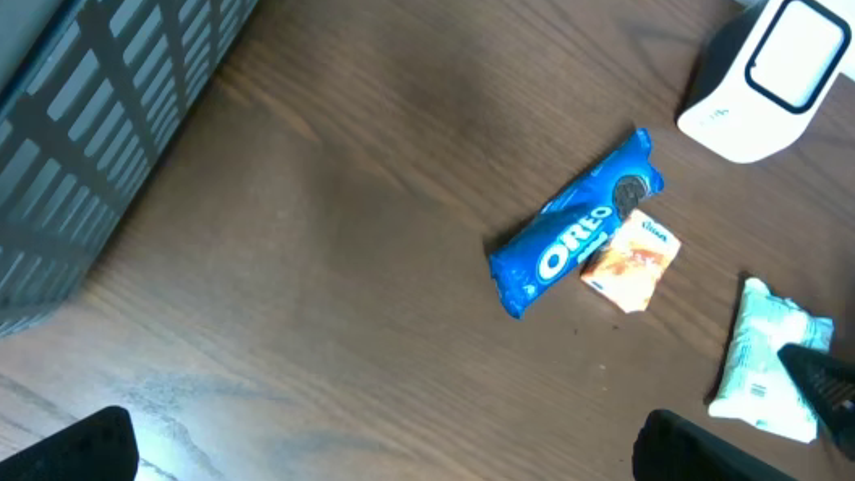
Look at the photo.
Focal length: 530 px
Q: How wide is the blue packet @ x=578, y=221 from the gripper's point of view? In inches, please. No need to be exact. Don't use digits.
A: Two inches
